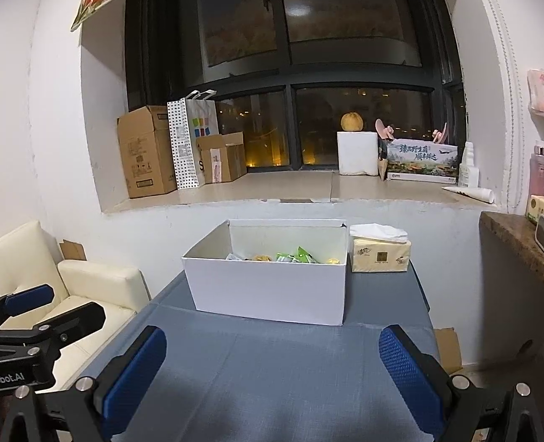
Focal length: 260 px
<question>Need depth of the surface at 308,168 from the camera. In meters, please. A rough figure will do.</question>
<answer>1.23 m</answer>
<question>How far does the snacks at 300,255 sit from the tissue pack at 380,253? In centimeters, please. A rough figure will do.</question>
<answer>18 cm</answer>
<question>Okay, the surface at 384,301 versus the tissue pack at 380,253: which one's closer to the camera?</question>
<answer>the surface at 384,301</answer>
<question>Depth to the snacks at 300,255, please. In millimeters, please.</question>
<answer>558 mm</answer>
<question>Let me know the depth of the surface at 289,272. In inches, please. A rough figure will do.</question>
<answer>15 in</answer>
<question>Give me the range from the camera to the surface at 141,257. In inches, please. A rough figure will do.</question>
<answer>37 in</answer>
